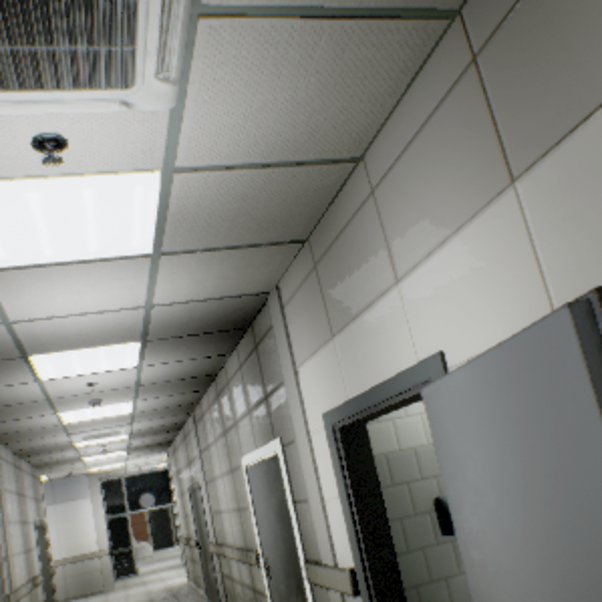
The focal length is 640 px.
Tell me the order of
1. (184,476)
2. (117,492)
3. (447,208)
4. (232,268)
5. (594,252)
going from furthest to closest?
(117,492), (184,476), (232,268), (447,208), (594,252)

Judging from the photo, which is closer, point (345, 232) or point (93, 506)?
point (345, 232)

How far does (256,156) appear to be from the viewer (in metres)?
3.13

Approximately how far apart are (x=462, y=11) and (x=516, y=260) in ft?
3.11

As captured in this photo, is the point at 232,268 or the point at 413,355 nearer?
the point at 413,355

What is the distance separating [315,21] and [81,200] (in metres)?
1.46

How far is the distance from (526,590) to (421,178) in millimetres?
1703

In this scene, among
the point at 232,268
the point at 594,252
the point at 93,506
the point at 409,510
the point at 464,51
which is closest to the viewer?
the point at 594,252

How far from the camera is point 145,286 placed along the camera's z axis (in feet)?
14.7

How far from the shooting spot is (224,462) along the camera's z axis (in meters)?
8.38

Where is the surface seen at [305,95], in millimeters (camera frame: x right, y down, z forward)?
(14, -828, 2755)

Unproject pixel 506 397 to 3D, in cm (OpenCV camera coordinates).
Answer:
(65, 32, 203)

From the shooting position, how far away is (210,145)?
2957 millimetres

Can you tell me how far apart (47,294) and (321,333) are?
5.97ft

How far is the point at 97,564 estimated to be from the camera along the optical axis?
17.0 metres

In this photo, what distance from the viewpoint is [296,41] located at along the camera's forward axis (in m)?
2.43

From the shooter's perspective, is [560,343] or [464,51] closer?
[560,343]

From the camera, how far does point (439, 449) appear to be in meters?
2.72

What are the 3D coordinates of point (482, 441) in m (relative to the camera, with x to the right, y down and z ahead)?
(0.64, 0.51, 2.26)

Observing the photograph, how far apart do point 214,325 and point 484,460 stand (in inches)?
150

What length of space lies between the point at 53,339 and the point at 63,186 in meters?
2.49

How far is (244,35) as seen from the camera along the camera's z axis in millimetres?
2337

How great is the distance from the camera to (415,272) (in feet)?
9.84
